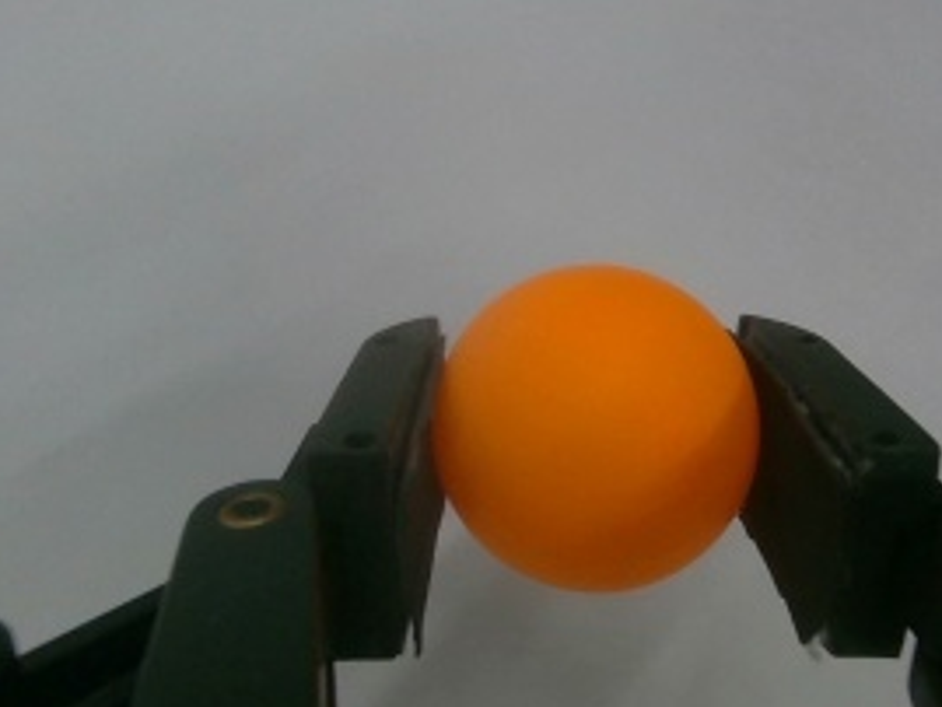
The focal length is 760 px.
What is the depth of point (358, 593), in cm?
7.3
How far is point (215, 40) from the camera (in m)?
0.198
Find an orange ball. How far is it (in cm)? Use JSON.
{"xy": [593, 414], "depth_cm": 7.3}
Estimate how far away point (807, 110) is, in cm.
23.8
